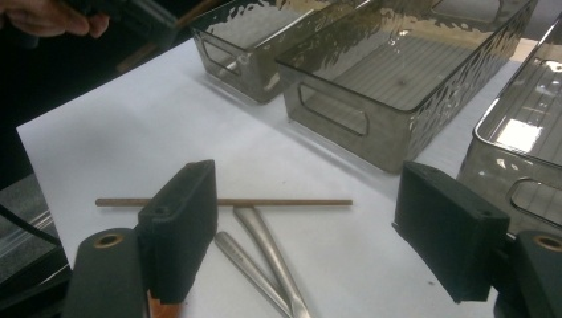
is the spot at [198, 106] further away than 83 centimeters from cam Nope
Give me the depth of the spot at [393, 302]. About 19.7 centimeters from the camera.
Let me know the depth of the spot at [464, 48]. Maybe 37.8 centimeters.
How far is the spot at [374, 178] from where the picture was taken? I'd estimate 26.8 centimeters.
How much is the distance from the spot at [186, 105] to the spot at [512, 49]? Estimated: 41.2 centimeters.
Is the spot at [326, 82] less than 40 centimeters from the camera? Yep
